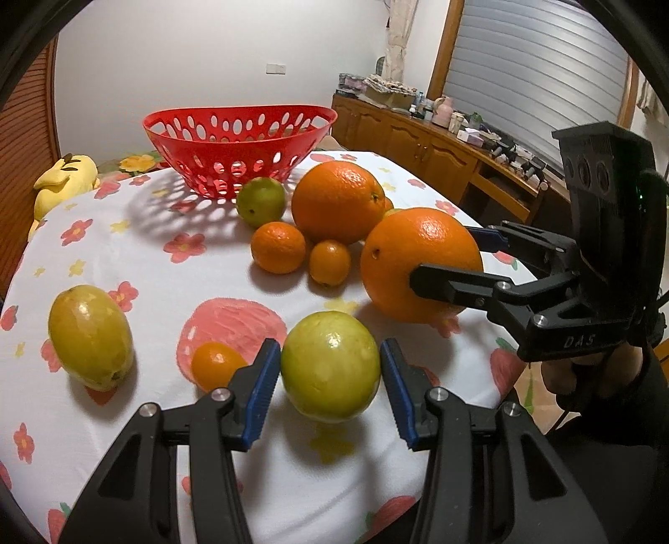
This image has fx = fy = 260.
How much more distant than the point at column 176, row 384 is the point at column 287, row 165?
12.5 cm

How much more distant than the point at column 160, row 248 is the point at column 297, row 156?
4.4 cm

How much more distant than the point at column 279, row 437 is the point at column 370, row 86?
140.3 cm

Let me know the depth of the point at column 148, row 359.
13.3 cm

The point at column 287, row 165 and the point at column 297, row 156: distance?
1.5 cm

